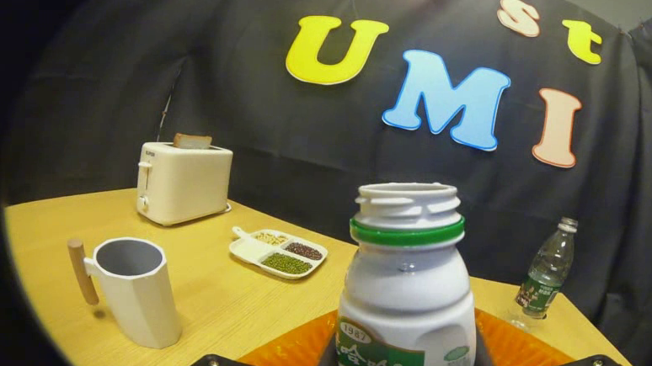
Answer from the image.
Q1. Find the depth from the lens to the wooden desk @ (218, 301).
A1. 30.0 cm.

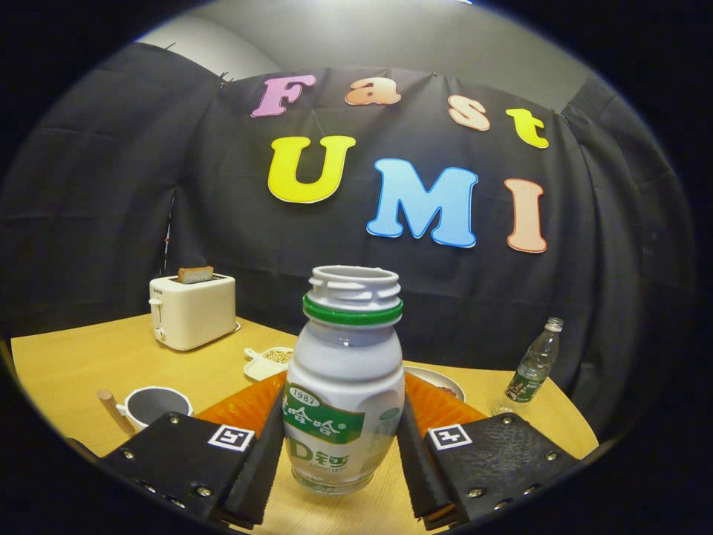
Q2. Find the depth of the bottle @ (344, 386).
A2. 8.2 cm.

